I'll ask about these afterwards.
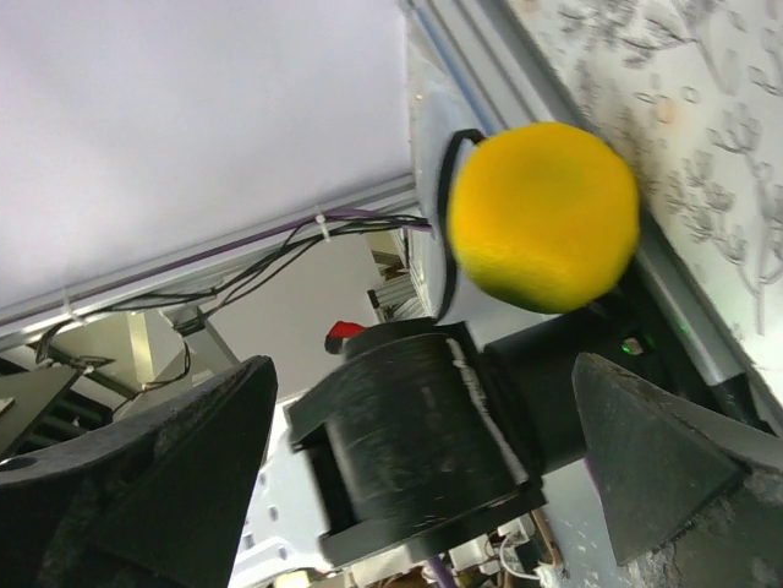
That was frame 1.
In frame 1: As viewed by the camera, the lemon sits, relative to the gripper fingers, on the right.
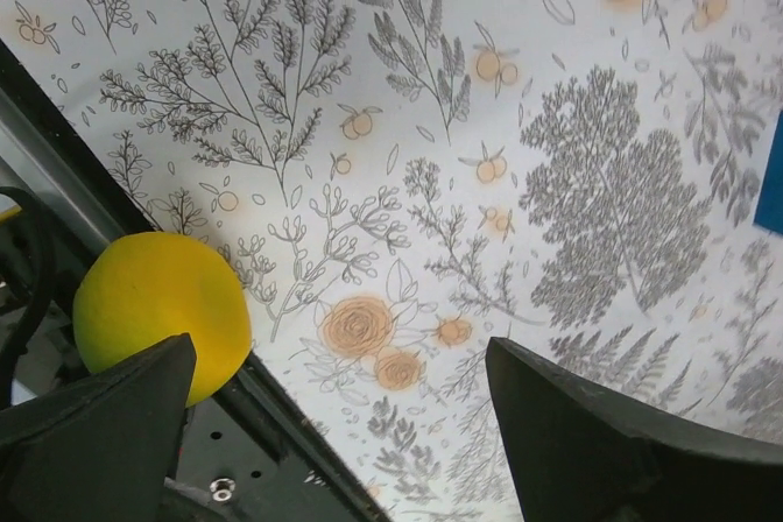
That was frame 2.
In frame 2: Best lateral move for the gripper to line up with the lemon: left.
